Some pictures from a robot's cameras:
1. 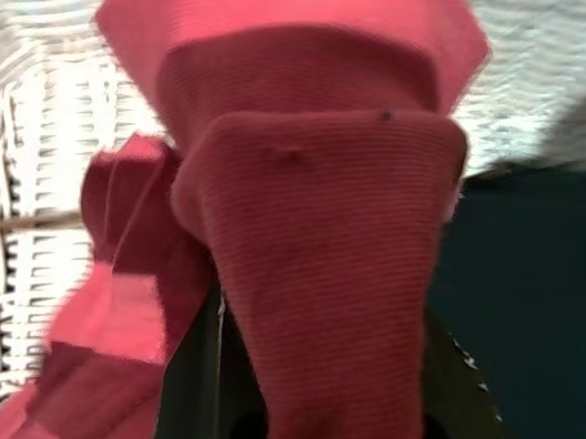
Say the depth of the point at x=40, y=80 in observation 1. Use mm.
Around 161 mm
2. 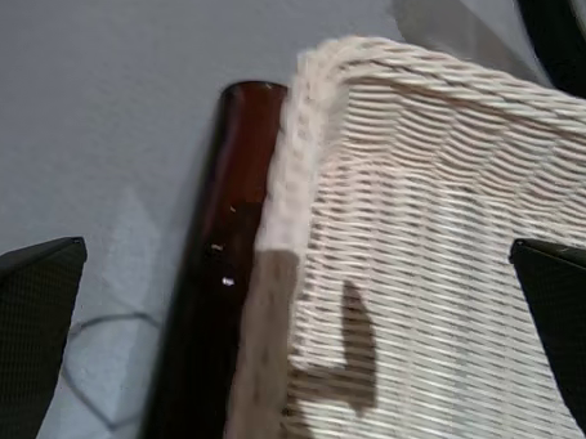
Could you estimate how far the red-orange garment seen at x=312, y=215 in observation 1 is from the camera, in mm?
Around 68 mm
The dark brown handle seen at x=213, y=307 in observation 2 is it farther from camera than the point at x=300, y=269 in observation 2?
Yes
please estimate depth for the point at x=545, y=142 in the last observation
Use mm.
Around 242 mm
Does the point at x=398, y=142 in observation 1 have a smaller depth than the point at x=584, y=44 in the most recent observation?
Yes
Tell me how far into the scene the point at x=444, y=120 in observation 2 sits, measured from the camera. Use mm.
Around 238 mm
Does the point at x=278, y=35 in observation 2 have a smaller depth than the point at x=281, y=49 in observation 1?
No
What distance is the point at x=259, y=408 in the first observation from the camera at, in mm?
Around 71 mm
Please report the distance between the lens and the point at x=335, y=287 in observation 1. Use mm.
Around 67 mm
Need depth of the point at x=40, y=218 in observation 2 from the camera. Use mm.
Around 571 mm
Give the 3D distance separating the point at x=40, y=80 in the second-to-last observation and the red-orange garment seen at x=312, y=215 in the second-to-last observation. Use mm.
Around 136 mm
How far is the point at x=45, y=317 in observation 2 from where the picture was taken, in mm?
Around 89 mm
